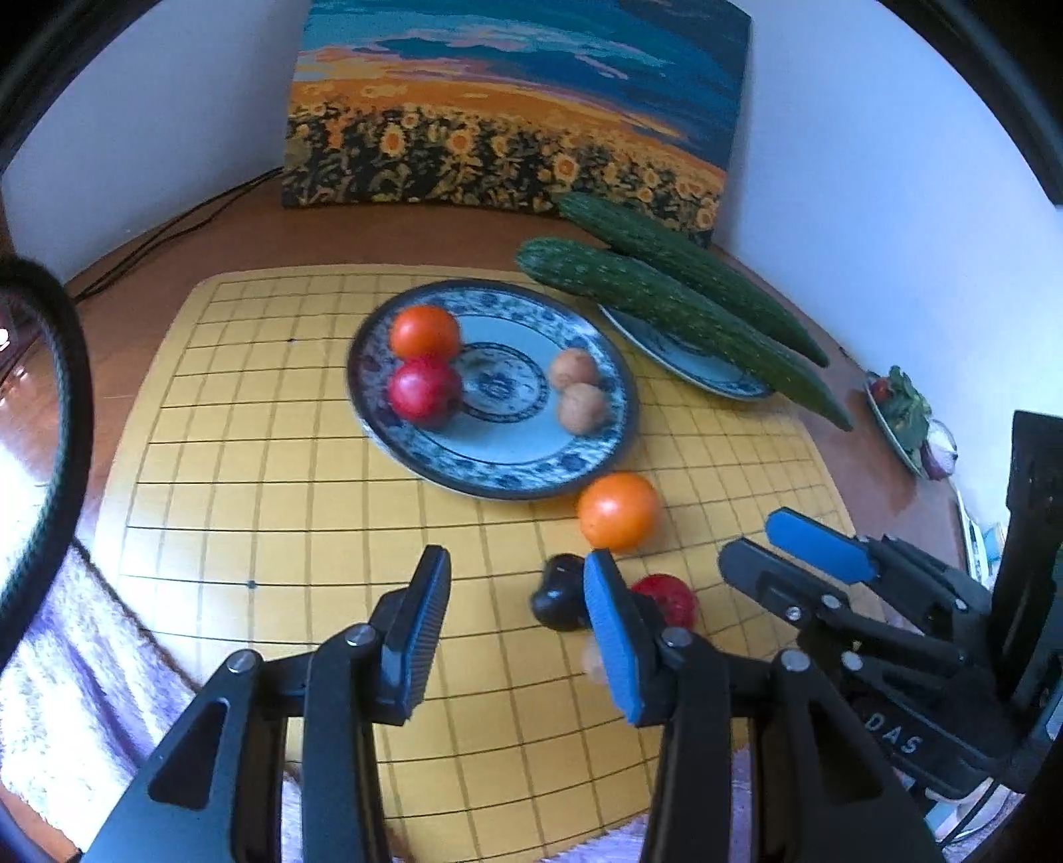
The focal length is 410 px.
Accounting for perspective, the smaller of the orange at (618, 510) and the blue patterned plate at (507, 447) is the orange.
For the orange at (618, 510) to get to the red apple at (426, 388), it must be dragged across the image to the left.
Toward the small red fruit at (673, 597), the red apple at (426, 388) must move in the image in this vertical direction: down.
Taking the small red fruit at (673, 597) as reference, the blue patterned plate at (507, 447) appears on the left side in the photo.
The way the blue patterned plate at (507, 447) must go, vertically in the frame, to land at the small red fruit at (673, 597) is down.
